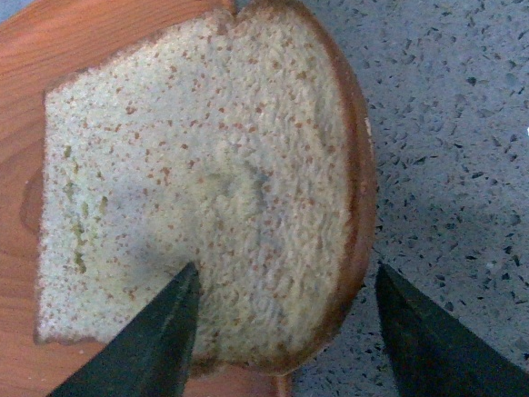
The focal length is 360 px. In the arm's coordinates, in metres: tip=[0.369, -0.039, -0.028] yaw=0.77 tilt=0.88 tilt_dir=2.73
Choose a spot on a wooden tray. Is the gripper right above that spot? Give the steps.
Wooden tray: at (98, 12)
Spot straight below the gripper: (287, 274)
Gap right in the picture: about -0.105 m
Gap up in the picture: about 0.134 m
Picture right, in the arm's axes = (cos(yaw), sin(yaw)) = (cos(0.77), sin(0.77)) = (0.718, 0.696)
Picture up, in the arm's axes = (-sin(yaw), cos(yaw)) = (-0.696, 0.718)
Move = gap right * picture right + gap up * picture up = -0.105 * (0.718, 0.696) + 0.134 * (-0.696, 0.718) = (-0.169, 0.023) m
Goal = tip + move = (0.369, -0.039) + (-0.169, 0.023) = (0.200, -0.016) m
Distance to move = sqrt((-0.169)^2 + 0.023^2) = 0.171 m
Lined up (within 0.02 m)? 0.171 >= 0.02, so no
